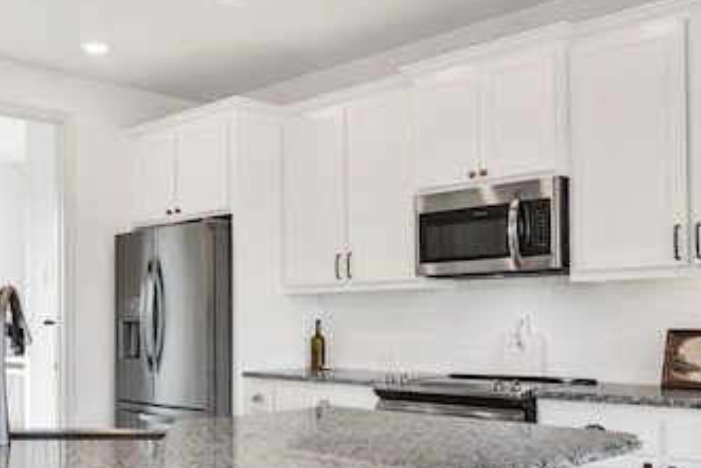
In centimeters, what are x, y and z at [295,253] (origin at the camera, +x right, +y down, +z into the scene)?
(-32, 11, 462)

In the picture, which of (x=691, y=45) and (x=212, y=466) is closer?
(x=212, y=466)

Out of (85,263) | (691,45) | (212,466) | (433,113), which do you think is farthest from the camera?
(85,263)

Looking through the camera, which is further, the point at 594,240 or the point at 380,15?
the point at 380,15

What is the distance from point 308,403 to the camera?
413 cm

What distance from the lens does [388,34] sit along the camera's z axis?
4.39 m

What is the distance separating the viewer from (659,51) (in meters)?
3.38

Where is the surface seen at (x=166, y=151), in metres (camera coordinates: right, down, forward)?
(-1.12, -0.50, 4.83)

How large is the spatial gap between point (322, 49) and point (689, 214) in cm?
217

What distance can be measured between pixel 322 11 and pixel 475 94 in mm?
837

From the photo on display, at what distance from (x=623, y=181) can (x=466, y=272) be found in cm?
78

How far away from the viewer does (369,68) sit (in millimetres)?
4746

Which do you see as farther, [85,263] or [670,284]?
[85,263]

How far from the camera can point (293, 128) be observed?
15.5 ft

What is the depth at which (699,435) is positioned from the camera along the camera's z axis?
115 inches

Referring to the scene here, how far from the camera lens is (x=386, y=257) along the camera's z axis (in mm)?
4222

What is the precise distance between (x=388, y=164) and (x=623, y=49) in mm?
1243

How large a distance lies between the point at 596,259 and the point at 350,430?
1.96m

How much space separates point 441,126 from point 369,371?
1.38 meters

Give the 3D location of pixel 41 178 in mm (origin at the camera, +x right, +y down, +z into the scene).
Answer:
(-2241, -408, 5623)

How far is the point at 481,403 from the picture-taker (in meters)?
3.41

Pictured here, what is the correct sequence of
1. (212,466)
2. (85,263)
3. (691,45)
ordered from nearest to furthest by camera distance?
(212,466) → (691,45) → (85,263)

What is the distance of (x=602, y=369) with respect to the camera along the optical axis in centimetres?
372
